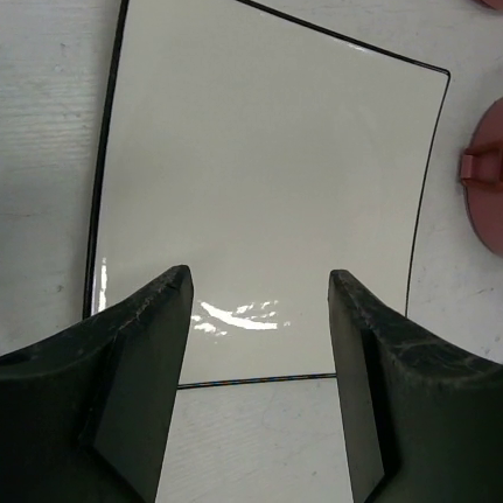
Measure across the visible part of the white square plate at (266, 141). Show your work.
Actual span ≈ 21.2 cm
Edges: (218, 381), (290, 18)
Span in pixels = √((290 - 218)² + (381 - 18)²) = 370 px
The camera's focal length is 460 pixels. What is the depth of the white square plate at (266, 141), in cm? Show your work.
Depth = focal length · actual span / span in pixels = 460 · 21.2 / 370 = 26.4 cm
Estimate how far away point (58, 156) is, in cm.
22.7
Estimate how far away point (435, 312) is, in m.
0.366
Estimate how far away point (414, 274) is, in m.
0.350
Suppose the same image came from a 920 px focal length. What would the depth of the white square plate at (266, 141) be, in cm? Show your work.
Depth = focal length · actual span / span in pixels = 920 · 21.2 / 370 = 52.7 cm
